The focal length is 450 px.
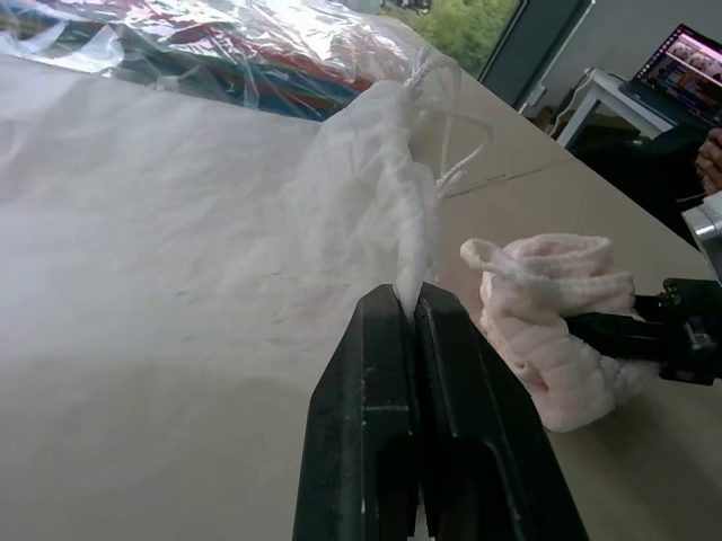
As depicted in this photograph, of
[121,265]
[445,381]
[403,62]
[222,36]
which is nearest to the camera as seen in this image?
[445,381]

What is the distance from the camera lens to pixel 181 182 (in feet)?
0.891

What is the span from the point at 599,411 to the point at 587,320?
0.050m

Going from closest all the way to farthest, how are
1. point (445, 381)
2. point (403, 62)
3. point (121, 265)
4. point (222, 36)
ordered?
point (445, 381) < point (121, 265) < point (222, 36) < point (403, 62)

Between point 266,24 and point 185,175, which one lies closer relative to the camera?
point 185,175

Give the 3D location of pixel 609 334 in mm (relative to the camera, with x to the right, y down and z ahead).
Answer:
(138, 34, 243)

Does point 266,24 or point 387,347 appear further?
point 266,24

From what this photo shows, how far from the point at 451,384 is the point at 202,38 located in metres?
0.354

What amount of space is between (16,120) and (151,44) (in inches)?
4.15

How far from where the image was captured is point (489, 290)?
10.68 inches

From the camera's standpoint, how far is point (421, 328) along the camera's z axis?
75mm

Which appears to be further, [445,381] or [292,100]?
[292,100]

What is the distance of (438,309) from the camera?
0.077m

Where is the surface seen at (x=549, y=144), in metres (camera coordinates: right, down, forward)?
(0.262, -0.177, 0.610)

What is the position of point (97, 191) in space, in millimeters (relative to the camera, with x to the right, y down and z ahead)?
(-148, -46, 248)

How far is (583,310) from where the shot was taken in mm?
262

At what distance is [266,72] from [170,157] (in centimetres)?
11.4

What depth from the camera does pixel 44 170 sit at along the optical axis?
0.244 meters

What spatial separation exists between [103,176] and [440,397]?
264mm

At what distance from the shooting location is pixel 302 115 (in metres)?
0.367

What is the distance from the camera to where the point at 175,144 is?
291 mm

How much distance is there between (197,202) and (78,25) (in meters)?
0.167

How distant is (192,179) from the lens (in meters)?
0.276
